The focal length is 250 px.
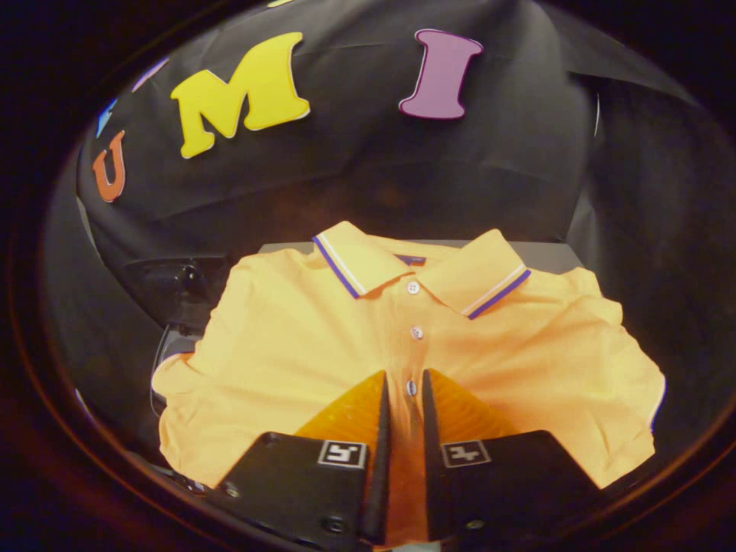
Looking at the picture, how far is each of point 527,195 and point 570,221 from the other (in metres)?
0.140

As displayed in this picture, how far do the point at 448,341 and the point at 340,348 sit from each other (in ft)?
0.229

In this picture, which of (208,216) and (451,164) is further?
(208,216)

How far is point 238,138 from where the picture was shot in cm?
42.4

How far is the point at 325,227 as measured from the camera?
2.081ft

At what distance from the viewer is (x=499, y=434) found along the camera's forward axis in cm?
6.5

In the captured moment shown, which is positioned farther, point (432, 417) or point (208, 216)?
point (208, 216)

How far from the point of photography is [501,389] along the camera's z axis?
0.111 m

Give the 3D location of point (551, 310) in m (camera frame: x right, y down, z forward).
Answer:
(0.131, 0.029, 0.141)

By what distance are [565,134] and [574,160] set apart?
0.075 meters

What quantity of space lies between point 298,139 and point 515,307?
0.540 meters

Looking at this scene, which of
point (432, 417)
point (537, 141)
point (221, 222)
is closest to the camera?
point (432, 417)

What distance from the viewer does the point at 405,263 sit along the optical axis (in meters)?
0.196

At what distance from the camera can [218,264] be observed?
0.297 metres

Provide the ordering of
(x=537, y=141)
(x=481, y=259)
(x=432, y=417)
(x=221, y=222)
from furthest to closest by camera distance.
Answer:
(x=221, y=222), (x=537, y=141), (x=481, y=259), (x=432, y=417)

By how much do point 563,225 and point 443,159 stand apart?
35.4 centimetres

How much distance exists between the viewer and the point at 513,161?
416 millimetres

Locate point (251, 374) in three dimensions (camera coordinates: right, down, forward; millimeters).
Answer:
(-84, 76, 143)

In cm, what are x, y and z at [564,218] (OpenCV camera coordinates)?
(46.9, -16.6, 44.4)

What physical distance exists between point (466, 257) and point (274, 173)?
1.731ft

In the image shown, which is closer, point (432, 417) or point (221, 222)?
point (432, 417)

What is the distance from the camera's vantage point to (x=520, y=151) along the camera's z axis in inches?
15.37

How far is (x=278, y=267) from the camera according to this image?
0.208 metres
